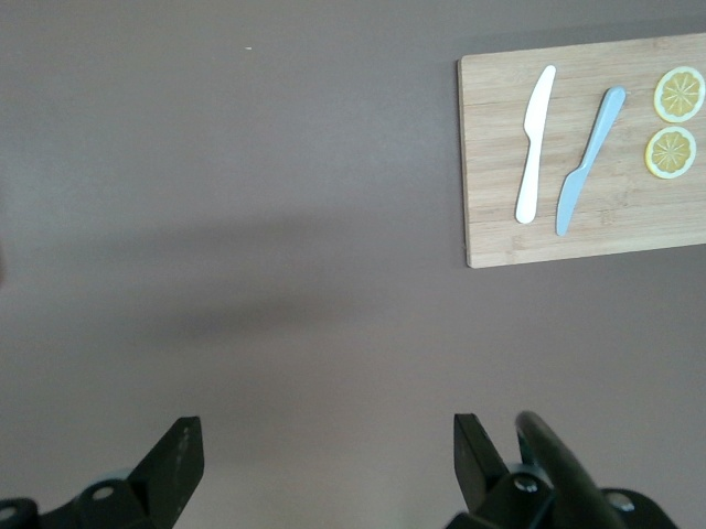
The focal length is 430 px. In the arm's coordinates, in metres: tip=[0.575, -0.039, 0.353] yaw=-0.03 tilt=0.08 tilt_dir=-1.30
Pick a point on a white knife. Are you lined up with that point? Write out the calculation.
White knife: at (535, 118)
Going straight down, the gripper lands at: (336, 259)
Offset right in the image ≈ 0.223 m
Offset up in the image ≈ 0.160 m
Image right, in the arm's axes = (cos(yaw), sin(yaw)) = (cos(-0.03), sin(-0.03)) = (1.000, -0.030)
Image up, in the arm's axes = (-sin(yaw), cos(yaw)) = (0.030, 1.000)
Move = offset right × image right + offset up × image up = 0.223 × (1.000, -0.030) + 0.160 × (0.030, 1.000) = (0.228, 0.153) m
Goal = tip + move = (0.575, -0.039) + (0.228, 0.153) = (0.803, 0.114) m
Length of the move = √(0.228² + 0.153²) = 0.275 m
Lined up (within 0.02 m)? 0.275 ≥ 0.02, so no
